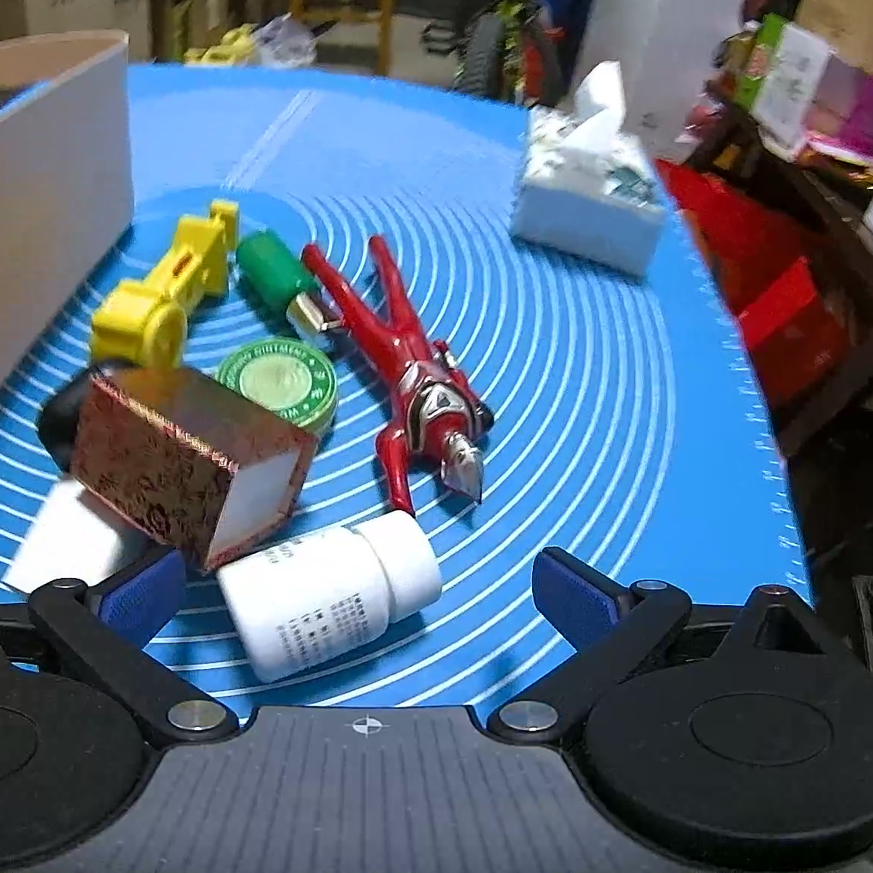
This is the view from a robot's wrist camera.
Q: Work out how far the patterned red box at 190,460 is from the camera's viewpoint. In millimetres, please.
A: ~140 millimetres.
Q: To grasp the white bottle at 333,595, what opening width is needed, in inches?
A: ~1.4 inches.
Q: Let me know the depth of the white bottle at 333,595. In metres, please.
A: ~0.143 metres.
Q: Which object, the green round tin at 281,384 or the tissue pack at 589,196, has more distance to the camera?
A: The tissue pack.
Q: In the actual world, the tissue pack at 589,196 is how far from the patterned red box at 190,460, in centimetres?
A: ~26.5 centimetres.
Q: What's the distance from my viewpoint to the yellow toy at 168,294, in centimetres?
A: ~20.8 centimetres.
